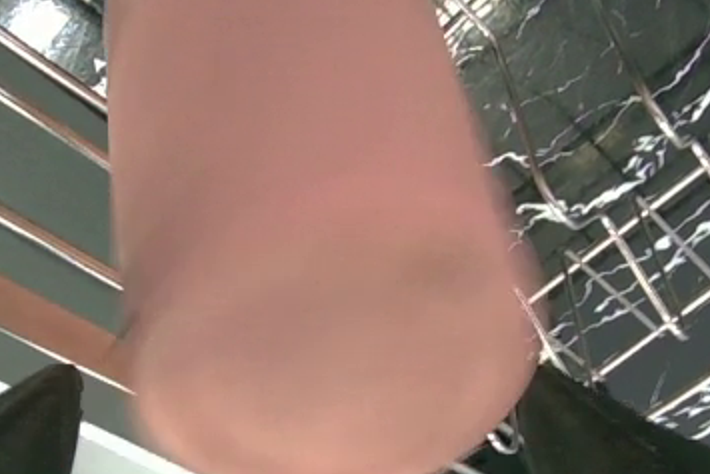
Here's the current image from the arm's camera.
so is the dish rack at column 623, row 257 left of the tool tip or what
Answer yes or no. No
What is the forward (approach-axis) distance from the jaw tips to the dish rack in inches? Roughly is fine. About 5 inches
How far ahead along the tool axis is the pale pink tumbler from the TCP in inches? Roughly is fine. About 2 inches
